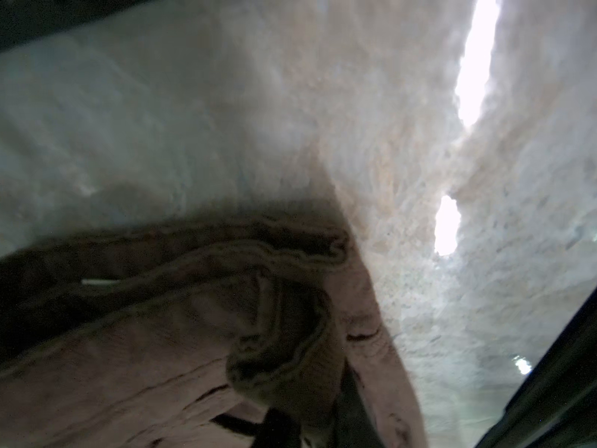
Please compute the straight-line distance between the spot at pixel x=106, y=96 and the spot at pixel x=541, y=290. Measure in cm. About 13.9 centimeters.
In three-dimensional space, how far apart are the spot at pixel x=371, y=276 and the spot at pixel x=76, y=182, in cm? About 9.7 centimeters.
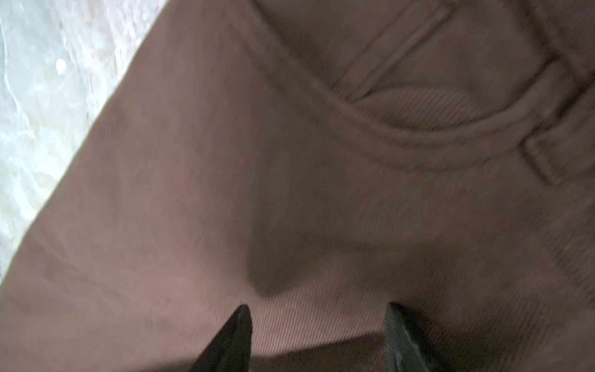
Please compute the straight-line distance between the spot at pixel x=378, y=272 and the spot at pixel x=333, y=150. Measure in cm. About 4.7 centimeters.
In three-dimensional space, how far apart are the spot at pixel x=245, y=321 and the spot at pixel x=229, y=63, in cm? About 9.4 centimeters.
